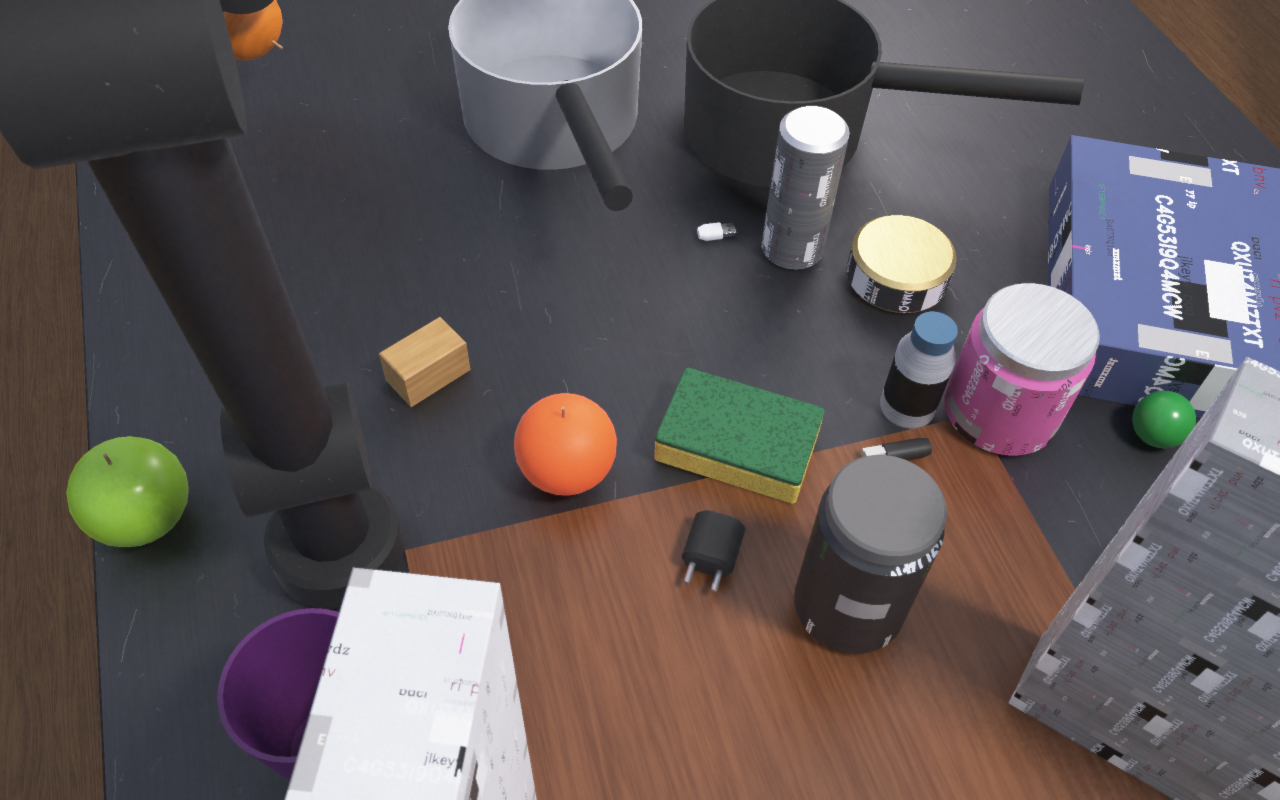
<question>What's the depth to pixel 1028,53? A rough figure will do.</question>
<answer>~44in.</answer>
<question>Can you tell how far the block near 425,361 is from the camera? A rough figure will do.</question>
<answer>~32in.</answer>
<question>Work out how far pixel 876,267 is from the camera's viewpoint. A rough figure will do.</question>
<answer>~35in.</answer>
<question>Estimate depth: pixel 1057,188. A rough figure will do.</question>
<answer>~38in.</answer>
